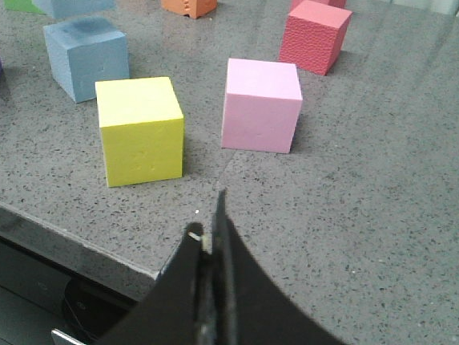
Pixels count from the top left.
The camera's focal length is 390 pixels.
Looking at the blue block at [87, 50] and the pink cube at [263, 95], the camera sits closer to the pink cube.
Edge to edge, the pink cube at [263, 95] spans 6 cm.
